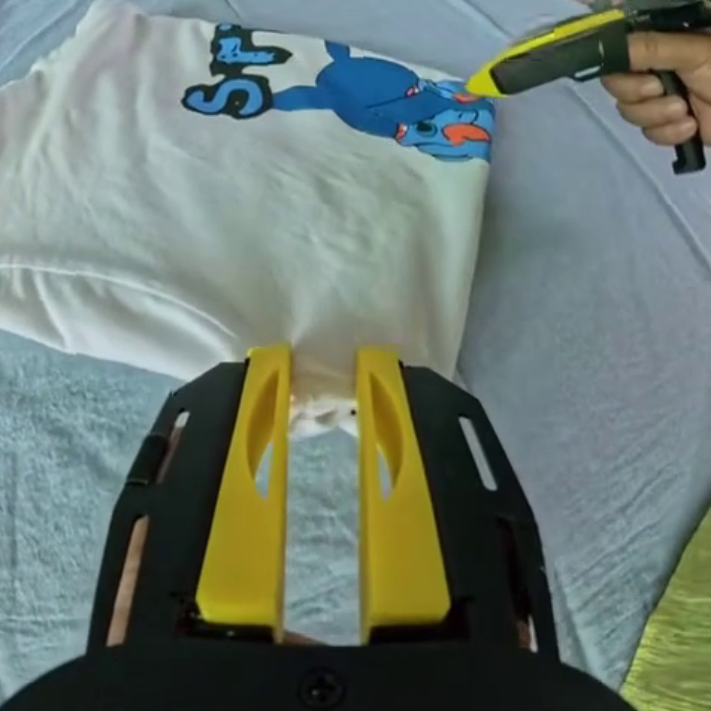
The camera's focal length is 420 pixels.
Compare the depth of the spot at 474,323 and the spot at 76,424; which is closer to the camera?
the spot at 76,424
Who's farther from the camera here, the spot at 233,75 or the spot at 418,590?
the spot at 233,75
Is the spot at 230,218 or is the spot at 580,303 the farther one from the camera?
the spot at 580,303
